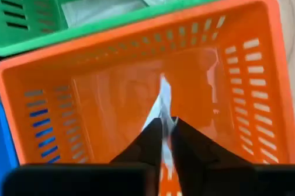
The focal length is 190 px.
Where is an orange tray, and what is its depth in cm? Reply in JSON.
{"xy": [135, 97], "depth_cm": 15.4}
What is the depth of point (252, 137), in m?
0.123
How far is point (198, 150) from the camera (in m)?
0.066
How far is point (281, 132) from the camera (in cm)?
9.3
